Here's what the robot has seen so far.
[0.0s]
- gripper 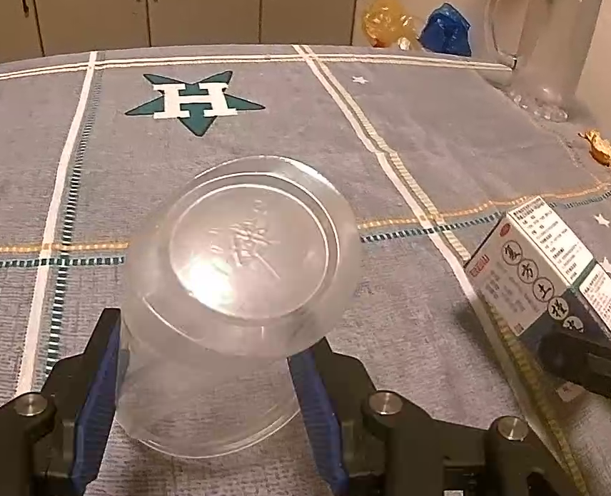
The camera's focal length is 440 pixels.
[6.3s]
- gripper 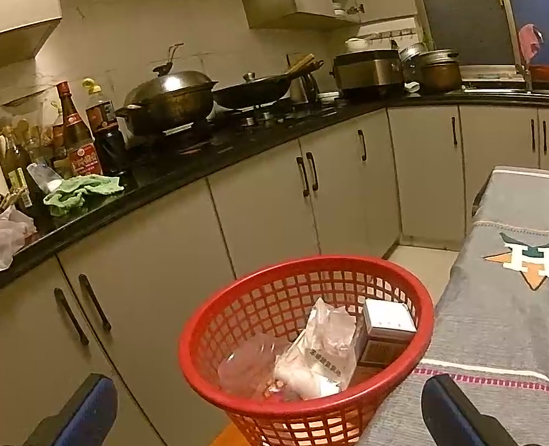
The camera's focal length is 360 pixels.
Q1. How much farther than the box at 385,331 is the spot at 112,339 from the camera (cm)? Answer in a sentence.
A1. That's about 42.8 centimetres.

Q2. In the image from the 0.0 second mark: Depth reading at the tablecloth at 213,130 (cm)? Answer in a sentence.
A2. It's roughly 29.0 centimetres from the lens.

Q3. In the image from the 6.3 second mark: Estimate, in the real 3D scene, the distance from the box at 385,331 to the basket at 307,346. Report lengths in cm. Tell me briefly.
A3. Roughly 13.1 centimetres.

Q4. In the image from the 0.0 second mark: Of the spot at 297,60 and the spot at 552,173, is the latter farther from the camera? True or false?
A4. false

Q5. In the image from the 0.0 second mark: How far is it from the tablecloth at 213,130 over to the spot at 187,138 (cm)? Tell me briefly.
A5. Just about 2.0 centimetres.

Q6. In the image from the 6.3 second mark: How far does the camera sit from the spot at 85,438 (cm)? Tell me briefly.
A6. Somewhere near 7.4 centimetres.

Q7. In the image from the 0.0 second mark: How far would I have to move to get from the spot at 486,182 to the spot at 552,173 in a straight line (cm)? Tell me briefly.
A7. Close to 8.4 centimetres.

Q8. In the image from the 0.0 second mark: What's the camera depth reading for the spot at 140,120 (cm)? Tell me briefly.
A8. 28.8 centimetres from the camera.

